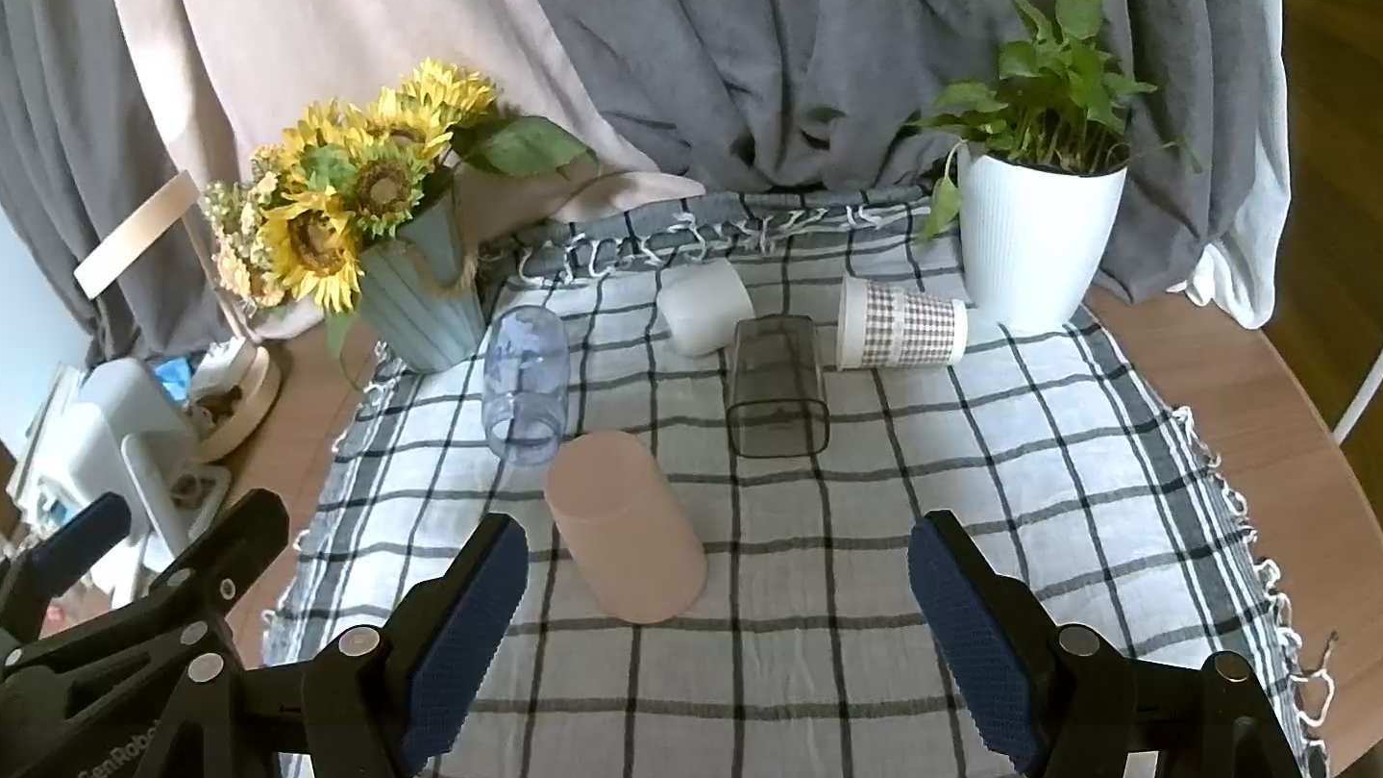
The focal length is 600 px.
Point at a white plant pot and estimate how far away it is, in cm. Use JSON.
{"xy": [1031, 229], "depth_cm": 38.0}
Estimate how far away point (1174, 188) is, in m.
0.38
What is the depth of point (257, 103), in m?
0.44
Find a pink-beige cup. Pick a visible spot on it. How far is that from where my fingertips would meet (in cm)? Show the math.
Where the fingertips would meet: at (720, 527), depth ≈ 12.9 cm
Pink-beige cup: at (620, 519), depth ≈ 27.0 cm
Ahead = object depth - fingertip depth = 27.0 - 12.9 = 14.1 cm
Right of the fingertips ≈ -4.6 cm
Down from the fingertips ≈ 3.7 cm
Straight-line distance = sqrt(ahead^2 + right^2 + down^2) = sqrt(14.1^2 + (-4.6)^2 + 3.7^2) = 15.3 cm
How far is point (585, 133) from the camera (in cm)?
59.1
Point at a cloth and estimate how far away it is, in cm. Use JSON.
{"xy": [769, 767], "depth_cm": 25.4}
